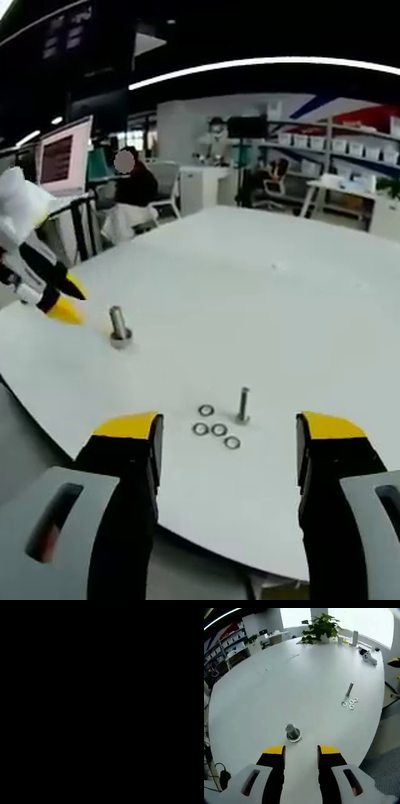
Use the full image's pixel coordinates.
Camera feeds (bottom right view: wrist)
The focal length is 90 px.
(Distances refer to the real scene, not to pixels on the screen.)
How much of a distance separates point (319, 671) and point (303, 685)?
0.126 m

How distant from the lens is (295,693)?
311mm

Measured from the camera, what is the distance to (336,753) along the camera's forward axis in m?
0.074

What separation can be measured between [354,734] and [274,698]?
296mm

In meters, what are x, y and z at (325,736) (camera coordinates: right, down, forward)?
(0.062, 0.081, 0.215)

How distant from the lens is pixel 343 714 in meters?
0.246

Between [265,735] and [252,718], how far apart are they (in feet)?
0.287

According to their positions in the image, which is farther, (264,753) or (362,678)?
(362,678)

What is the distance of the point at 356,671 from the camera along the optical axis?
0.382 meters

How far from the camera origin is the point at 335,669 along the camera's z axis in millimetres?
391

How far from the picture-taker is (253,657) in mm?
682

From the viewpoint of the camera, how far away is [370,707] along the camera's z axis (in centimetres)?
24.7

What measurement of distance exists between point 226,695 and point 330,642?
1118mm

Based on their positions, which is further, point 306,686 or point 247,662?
point 247,662

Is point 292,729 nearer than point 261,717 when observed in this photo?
Yes

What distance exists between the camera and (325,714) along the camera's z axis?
0.831ft

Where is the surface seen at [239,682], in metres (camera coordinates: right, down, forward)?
(-0.388, -0.147, 0.425)

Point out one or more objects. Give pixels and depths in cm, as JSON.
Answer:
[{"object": "round white table", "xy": [298, 669], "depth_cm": 41.0}]
